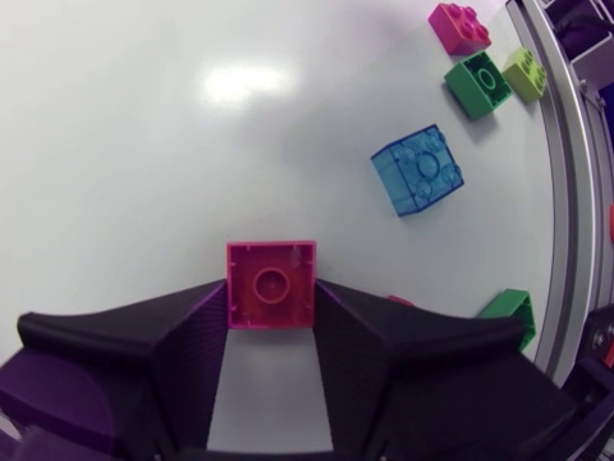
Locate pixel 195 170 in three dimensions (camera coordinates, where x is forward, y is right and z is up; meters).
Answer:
(0.118, -0.048, 0.026)

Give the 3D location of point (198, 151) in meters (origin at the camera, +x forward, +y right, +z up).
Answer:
(0.118, -0.047, 0.035)

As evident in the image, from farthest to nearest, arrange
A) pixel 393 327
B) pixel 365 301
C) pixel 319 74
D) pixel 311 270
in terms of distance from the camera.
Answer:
pixel 319 74 → pixel 311 270 → pixel 365 301 → pixel 393 327

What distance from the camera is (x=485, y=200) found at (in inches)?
5.63

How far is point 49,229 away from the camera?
103 millimetres

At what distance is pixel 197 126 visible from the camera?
0.118 m

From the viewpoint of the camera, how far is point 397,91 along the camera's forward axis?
136mm

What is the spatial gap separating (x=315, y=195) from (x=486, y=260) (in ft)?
0.346

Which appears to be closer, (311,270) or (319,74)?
(311,270)

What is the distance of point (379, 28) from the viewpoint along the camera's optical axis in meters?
0.138

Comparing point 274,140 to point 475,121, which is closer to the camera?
point 274,140

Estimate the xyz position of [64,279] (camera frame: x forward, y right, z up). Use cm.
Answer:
(10.4, -11.7, -2.7)

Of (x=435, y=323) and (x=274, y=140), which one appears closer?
(x=435, y=323)

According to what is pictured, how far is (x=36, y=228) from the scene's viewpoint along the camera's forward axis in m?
0.102

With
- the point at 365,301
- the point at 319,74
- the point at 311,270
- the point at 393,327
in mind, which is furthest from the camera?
the point at 319,74

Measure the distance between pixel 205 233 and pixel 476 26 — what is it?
0.206m

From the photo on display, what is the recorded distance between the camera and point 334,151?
0.128 metres

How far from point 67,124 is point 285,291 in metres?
0.140

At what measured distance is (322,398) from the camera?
0.123 meters

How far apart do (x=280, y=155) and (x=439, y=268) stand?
0.095 m

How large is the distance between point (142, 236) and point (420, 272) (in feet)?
0.426

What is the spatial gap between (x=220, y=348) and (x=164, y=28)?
0.162m

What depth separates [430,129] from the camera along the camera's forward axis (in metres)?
0.118
